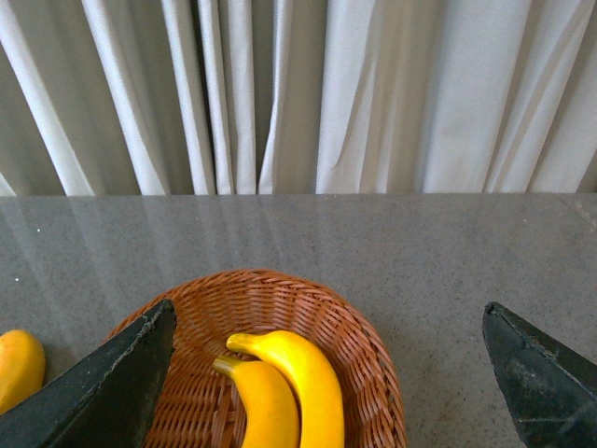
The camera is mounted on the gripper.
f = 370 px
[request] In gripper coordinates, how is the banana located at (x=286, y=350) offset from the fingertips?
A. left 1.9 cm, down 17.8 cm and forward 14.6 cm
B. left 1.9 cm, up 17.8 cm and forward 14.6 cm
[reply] A
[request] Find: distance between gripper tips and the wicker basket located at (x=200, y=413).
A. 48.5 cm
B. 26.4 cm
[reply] B
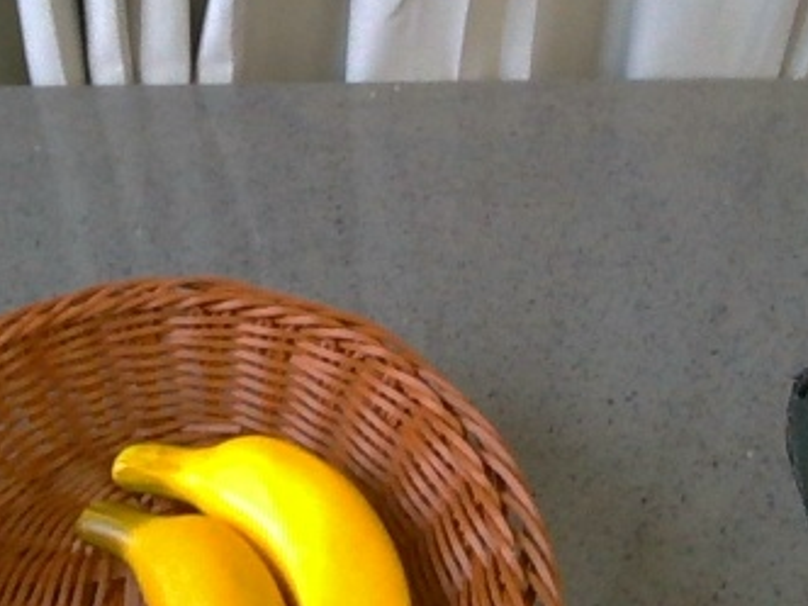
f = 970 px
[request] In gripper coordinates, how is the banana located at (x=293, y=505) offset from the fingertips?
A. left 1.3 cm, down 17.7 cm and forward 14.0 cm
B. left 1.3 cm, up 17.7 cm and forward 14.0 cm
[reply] A
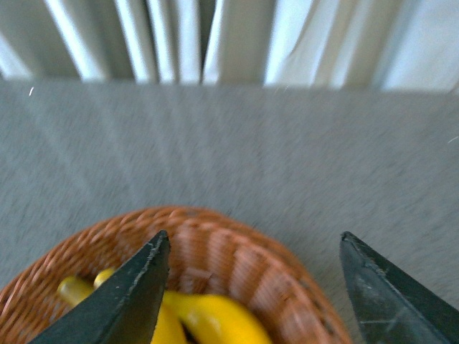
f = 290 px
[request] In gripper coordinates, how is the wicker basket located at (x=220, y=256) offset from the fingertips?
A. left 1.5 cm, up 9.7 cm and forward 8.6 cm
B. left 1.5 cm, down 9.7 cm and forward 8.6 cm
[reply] B
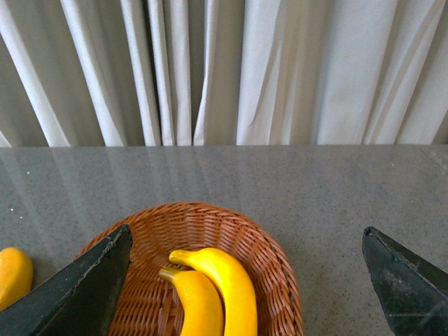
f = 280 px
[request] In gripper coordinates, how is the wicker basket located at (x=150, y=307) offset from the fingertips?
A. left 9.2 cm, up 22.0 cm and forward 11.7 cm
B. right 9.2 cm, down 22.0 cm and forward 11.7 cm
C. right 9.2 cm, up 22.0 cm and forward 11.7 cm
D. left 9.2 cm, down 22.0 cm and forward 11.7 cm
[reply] D
